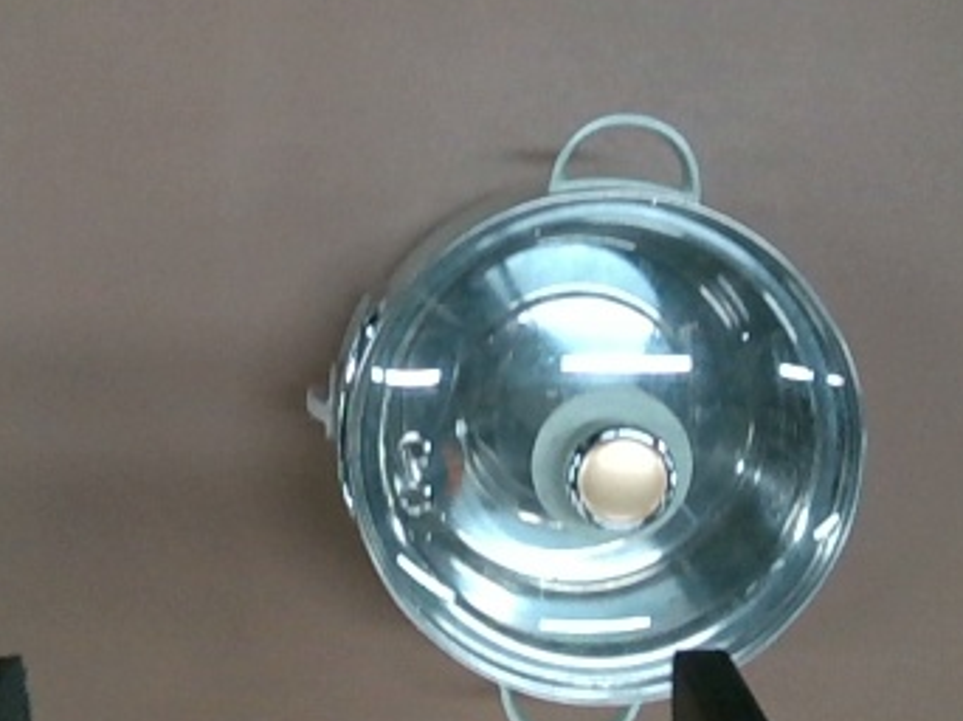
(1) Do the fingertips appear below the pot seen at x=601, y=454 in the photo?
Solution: yes
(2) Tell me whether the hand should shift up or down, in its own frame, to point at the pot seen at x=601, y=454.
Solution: down
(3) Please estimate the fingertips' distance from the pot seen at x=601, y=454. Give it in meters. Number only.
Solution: 0.305
